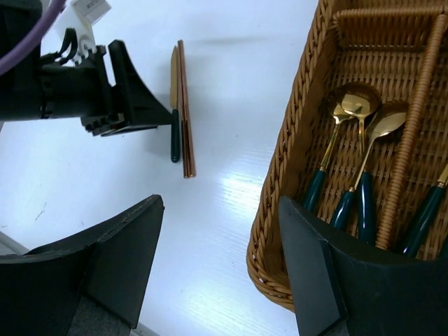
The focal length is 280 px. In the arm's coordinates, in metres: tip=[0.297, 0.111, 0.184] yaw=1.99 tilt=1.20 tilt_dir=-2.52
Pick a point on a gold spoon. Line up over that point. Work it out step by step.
Gold spoon: pixel (389, 118)
Going straight down, the gripper lands at: (298, 223)
Error right in the image ≈ 0.100 m
Error up in the image ≈ 0.094 m
Image right, in the arm's axes = (cos(yaw), sin(yaw)) = (cos(1.99), sin(1.99)) = (-0.407, 0.913)
Image up, in the arm's axes = (-sin(yaw), cos(yaw)) = (-0.913, -0.407)
Move = error right * image right + error up * image up = 0.100 * (-0.407, 0.913) + 0.094 * (-0.913, -0.407) = (-0.127, 0.053) m
Target = tip + move = (0.297, 0.111) + (-0.127, 0.053) = (0.170, 0.164) m
Distance to move = sqrt((-0.127)^2 + 0.053^2) = 0.138 m
Already lined up (within 0.02 m)? 0.138 >= 0.02, so no
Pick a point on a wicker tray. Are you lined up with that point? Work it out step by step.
Wicker tray: pixel (389, 48)
Going straight down, the gripper lands at: (298, 223)
Error right in the image ≈ 0.111 m
Error up in the image ≈ 0.172 m
Image right, in the arm's axes = (cos(yaw), sin(yaw)) = (cos(1.99), sin(1.99)) = (-0.407, 0.913)
Image up, in the arm's axes = (-sin(yaw), cos(yaw)) = (-0.913, -0.407)
Move = error right * image right + error up * image up = 0.111 * (-0.407, 0.913) + 0.172 * (-0.913, -0.407) = (-0.202, 0.031) m
Target = tip + move = (0.297, 0.111) + (-0.202, 0.031) = (0.095, 0.142) m
Distance to move = sqrt((-0.202)^2 + 0.031^2) = 0.204 m
Lined up (within 0.02 m)? 0.204 >= 0.02, so no
